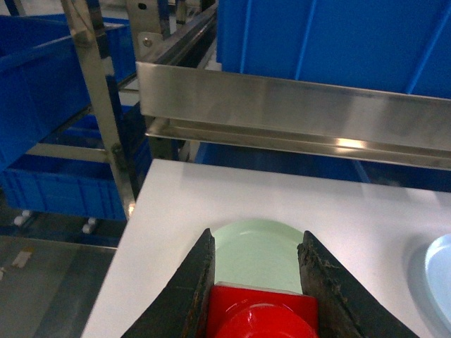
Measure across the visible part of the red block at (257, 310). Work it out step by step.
Physical span ≈ 3.1 cm
Edges: (208, 310), (317, 310)
Span in pixels = 317 − 208 = 109 px
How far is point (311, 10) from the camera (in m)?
0.290
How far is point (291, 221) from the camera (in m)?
0.423
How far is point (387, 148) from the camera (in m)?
0.418
